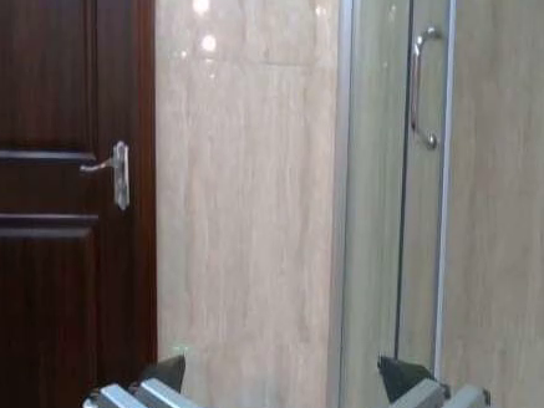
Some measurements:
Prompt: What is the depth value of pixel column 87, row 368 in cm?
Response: Pixel column 87, row 368 sits about 123.4 cm away.

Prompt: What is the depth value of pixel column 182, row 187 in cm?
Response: Pixel column 182, row 187 sits about 116.1 cm away.

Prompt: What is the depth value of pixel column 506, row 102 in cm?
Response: Pixel column 506, row 102 sits about 131.5 cm away.

